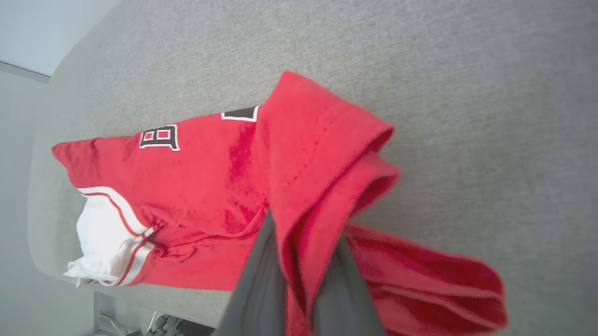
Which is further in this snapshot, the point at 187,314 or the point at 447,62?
the point at 187,314

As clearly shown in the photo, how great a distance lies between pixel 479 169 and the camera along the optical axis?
0.125 meters

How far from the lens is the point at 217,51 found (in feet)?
0.716

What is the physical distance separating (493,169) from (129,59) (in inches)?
15.96

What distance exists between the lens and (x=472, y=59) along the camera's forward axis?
0.129 metres

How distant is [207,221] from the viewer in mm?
191

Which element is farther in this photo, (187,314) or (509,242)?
(187,314)

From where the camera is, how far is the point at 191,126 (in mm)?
206

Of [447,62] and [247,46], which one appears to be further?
[247,46]

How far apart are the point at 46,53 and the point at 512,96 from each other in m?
1.159

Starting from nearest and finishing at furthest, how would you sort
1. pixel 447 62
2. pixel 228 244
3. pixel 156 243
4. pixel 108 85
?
pixel 447 62 < pixel 228 244 < pixel 156 243 < pixel 108 85

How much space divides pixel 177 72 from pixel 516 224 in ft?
1.004

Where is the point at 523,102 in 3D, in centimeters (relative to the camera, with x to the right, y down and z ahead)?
(12.2, -3.4, 11.8)

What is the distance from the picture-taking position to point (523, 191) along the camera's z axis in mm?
116

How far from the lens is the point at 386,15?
5.94 inches

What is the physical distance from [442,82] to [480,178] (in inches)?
2.37

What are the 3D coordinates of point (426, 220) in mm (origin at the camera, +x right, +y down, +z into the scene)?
(77, 33, 135)

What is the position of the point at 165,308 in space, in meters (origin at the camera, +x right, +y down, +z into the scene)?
(-0.144, 0.154, 0.241)

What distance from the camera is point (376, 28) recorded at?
153 mm

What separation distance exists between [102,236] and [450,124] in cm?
35.8

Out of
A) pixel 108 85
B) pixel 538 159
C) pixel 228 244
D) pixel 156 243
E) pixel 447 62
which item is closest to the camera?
pixel 538 159

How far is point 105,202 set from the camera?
0.861ft

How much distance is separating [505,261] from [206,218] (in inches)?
7.98
